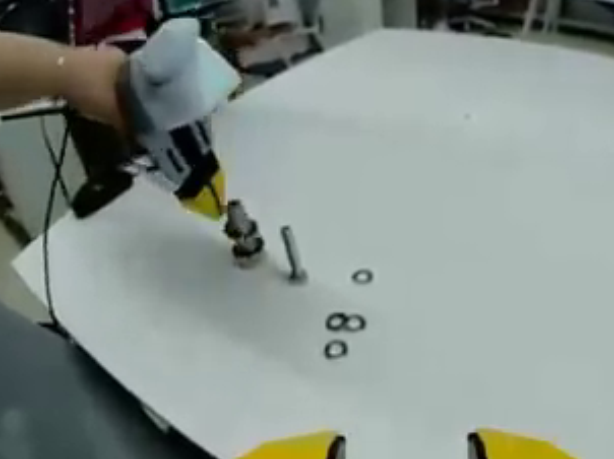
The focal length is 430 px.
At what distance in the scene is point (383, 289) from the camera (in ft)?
1.24

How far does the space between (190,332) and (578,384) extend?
33.3cm

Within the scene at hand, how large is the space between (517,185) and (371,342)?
0.28 m

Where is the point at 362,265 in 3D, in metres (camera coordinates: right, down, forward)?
(0.054, 0.034, 0.409)

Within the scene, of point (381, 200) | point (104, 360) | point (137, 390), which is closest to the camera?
point (137, 390)

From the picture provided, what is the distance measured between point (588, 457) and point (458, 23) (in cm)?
484.2

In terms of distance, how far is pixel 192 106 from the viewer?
0.30 meters

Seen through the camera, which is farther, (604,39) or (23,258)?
(604,39)

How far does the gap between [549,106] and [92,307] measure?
0.75 meters

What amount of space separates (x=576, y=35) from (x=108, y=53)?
511.7 cm

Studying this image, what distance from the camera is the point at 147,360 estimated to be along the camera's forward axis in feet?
1.19

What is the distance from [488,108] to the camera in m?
0.66

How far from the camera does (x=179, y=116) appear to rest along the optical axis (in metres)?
0.30

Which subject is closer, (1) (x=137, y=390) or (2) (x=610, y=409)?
(2) (x=610, y=409)

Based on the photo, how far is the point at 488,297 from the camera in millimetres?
345

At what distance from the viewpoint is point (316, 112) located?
2.434 ft

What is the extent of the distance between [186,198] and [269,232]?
12.7cm

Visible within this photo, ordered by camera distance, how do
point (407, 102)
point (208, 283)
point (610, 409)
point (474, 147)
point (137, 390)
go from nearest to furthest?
point (610, 409) → point (137, 390) → point (208, 283) → point (474, 147) → point (407, 102)

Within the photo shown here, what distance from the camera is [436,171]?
521 millimetres

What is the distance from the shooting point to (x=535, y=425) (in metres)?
0.24

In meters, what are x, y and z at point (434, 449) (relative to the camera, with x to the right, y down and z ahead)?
(0.080, 0.148, 0.250)

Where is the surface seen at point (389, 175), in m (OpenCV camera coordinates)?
(0.103, -0.068, 0.532)

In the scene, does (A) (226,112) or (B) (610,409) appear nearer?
(B) (610,409)
